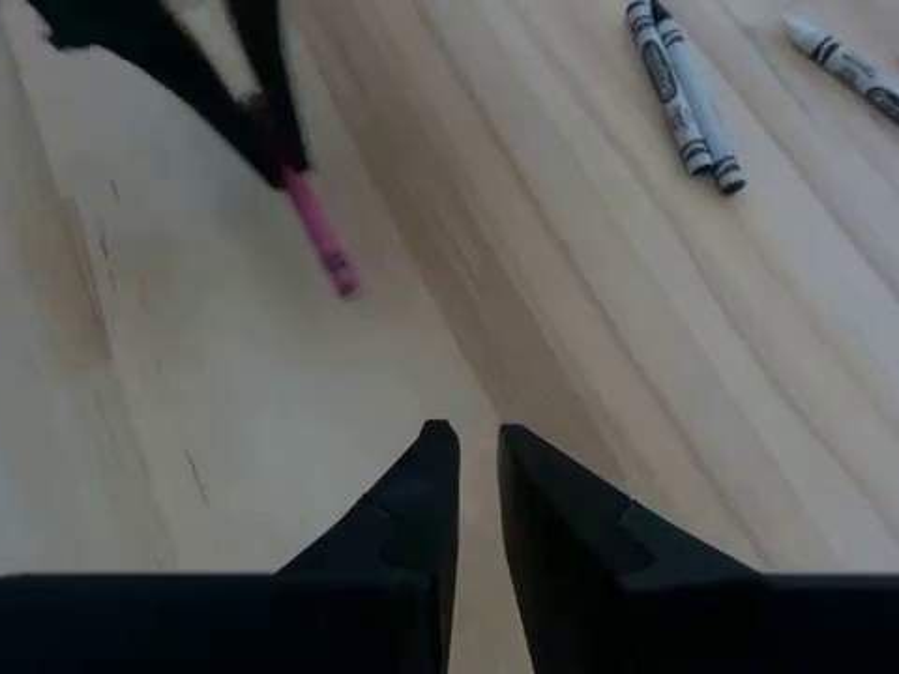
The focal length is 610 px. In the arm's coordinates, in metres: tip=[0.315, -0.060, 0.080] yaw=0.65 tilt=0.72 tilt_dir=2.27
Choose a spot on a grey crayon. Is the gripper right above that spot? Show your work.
Grey crayon: pixel (841, 62)
Spot straight below the gripper: (474, 498)
Offset right in the picture: about 0.146 m
Offset up in the picture: about 0.162 m
Picture right, in the arm's axes = (cos(yaw), sin(yaw)) = (cos(0.65), sin(0.65)) = (0.796, 0.605)
Picture up, in the arm's axes = (-sin(yaw), cos(yaw)) = (-0.605, 0.796)
Move = offset right * picture right + offset up * picture up = 0.146 * (0.796, 0.605) + 0.162 * (-0.605, 0.796) = (0.018, 0.217) m
New position = tip + move = (0.315, -0.060) + (0.018, 0.217) = (0.333, 0.157) m
Length of the move = sqrt(0.018^2 + 0.217^2) = 0.218 m
Lined up (within 0.02 m)? 0.218 >= 0.02, so no
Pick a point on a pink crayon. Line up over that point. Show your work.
Pink crayon: pixel (338, 268)
Spot straight below the gripper: (474, 498)
Offset right in the picture: about -0.046 m
Offset up in the picture: about 0.079 m
Picture right, in the arm's axes = (cos(yaw), sin(yaw)) = (cos(0.65), sin(0.65)) = (0.796, 0.605)
Picture up, in the arm's axes = (-sin(yaw), cos(yaw)) = (-0.605, 0.796)
Move = offset right * picture right + offset up * picture up = -0.046 * (0.796, 0.605) + 0.079 * (-0.605, 0.796) = (-0.084, 0.035) m
New position = tip + move = (0.315, -0.060) + (-0.084, 0.035) = (0.231, -0.025) m
Length of the move = sqrt((-0.084)^2 + 0.035^2) = 0.091 m
Lined up to begin with (within 0.02 m)? 0.091 >= 0.02, so no
